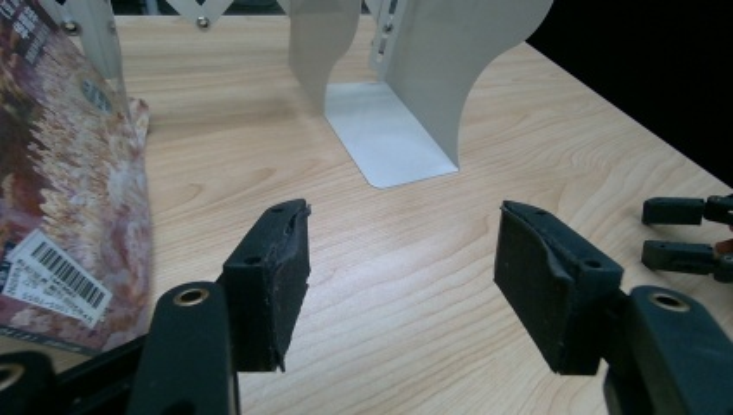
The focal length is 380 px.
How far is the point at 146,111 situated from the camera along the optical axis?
25.9 centimetres

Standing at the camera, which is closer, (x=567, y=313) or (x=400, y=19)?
(x=567, y=313)

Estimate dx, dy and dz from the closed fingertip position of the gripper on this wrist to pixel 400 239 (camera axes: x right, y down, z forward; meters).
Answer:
(0.013, 0.014, 0.140)

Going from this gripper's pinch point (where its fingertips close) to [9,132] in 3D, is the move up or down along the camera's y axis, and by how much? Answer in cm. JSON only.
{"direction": "up", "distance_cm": 3.9}

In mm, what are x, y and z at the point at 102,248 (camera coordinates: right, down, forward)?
(-120, 18, 170)

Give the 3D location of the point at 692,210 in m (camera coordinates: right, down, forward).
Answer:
(0.266, 0.002, 0.304)

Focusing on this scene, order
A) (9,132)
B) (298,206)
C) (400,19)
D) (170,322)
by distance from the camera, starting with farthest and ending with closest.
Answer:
(400,19) → (9,132) → (298,206) → (170,322)

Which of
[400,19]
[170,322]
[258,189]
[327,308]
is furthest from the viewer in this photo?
[400,19]

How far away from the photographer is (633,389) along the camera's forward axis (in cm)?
6.2

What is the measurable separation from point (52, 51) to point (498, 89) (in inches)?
15.94

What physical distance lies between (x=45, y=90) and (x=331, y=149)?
173mm

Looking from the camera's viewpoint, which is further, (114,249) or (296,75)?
(296,75)

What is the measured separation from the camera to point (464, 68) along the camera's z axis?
28.8cm

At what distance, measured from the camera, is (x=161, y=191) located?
0.23 meters

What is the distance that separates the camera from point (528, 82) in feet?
1.55

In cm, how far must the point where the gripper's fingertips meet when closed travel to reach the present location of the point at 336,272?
12.0

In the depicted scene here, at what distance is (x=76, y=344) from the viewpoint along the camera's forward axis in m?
0.14

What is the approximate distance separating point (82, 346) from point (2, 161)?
7.7 centimetres

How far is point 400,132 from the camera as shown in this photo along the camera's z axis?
33.2 centimetres

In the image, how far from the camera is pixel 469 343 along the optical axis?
216 mm

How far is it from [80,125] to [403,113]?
0.809 ft

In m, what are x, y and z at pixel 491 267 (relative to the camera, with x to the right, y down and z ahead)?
(0.086, 0.040, 0.257)

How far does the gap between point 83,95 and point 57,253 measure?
11.6 cm

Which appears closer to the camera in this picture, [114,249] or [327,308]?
[114,249]

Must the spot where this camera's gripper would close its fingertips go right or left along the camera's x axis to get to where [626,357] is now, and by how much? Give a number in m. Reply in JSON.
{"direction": "right", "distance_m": 0.035}

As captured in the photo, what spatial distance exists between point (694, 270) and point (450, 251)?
0.18 meters

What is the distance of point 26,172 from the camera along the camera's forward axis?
15.1cm
